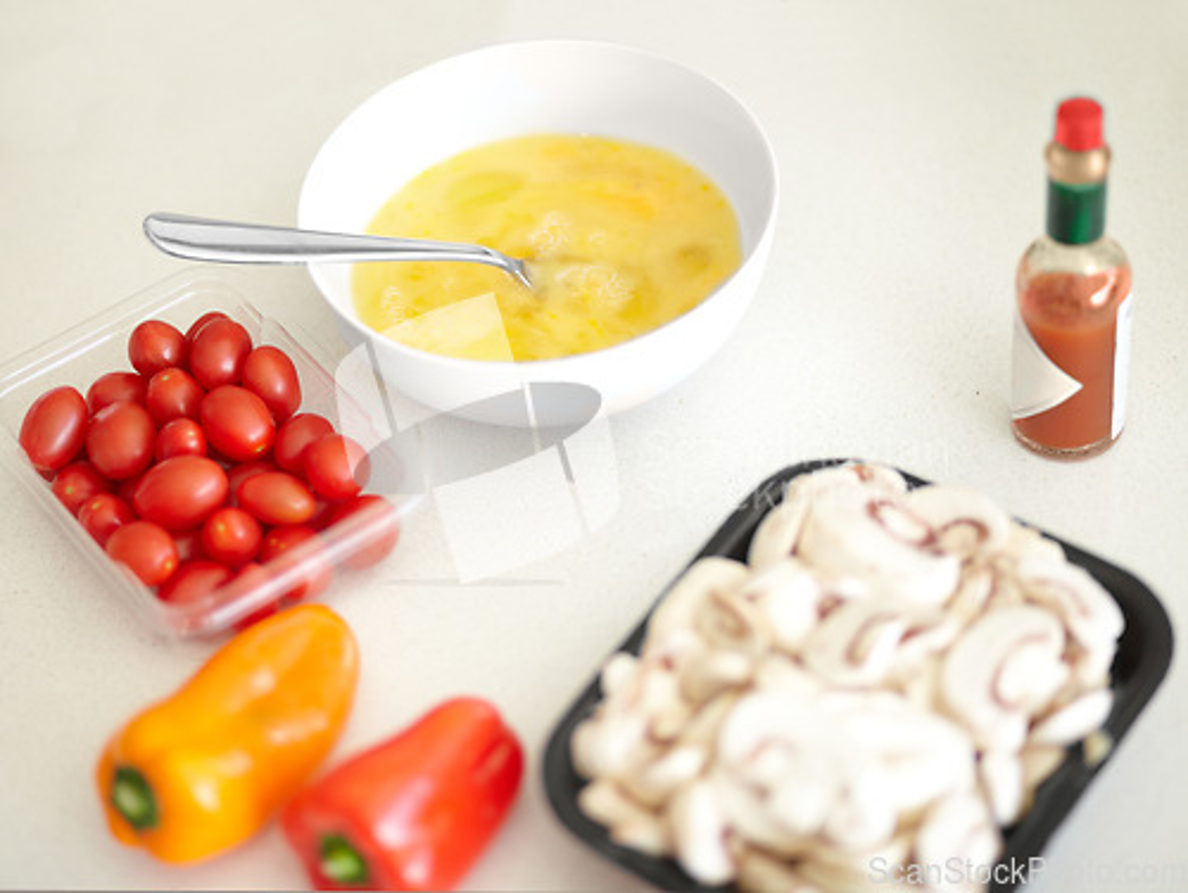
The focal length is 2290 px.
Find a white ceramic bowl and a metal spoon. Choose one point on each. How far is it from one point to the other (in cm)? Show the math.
White ceramic bowl: pixel (545, 108), depth ≈ 85.0 cm
Metal spoon: pixel (307, 248), depth ≈ 76.5 cm
Difference in the image plane ≈ 9.8 cm
Depth difference = 85.0 - 76.5 = 8.5 cm
Distance = √(difference in the image plane² + depth difference²) = √(9.8² + 8.5²) = 13.0 cm
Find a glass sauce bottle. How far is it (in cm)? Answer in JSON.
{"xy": [1075, 302], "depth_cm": 70.8}
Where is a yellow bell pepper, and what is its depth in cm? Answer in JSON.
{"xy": [231, 737], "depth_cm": 68.0}
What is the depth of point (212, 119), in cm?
96.2
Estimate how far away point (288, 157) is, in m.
0.931
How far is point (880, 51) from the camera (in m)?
0.943
